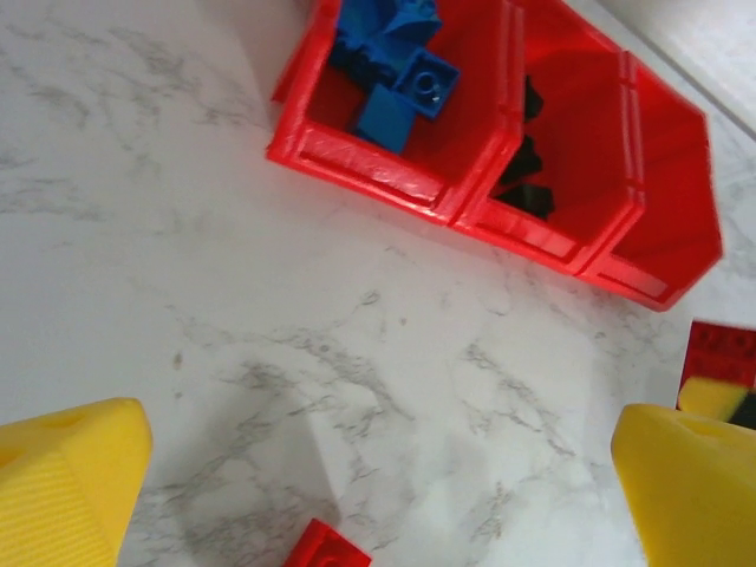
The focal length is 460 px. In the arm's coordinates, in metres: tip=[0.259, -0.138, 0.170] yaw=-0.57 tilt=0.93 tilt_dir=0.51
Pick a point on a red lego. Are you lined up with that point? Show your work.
Red lego: pixel (321, 548)
Spot straight below the gripper: (209, 413)
Error right in the picture: about 0.054 m
Error up in the picture: about -0.063 m
Picture right, in the arm's axes = (cos(yaw), sin(yaw)) = (cos(-0.57), sin(-0.57)) = (0.842, -0.540)
Picture up, in the arm's axes = (-sin(yaw), cos(yaw)) = (0.540, 0.842)
Move = error right * picture right + error up * picture up = 0.054 * (0.842, -0.540) + (-0.063) * (0.540, 0.842) = (0.011, -0.082) m
Target = tip + move = (0.259, -0.138) + (0.011, -0.082) = (0.270, -0.220) m
Length of the move = sqrt(0.011^2 + (-0.082)^2) = 0.083 m
Lined up (within 0.02 m)? 0.083 >= 0.02, so no
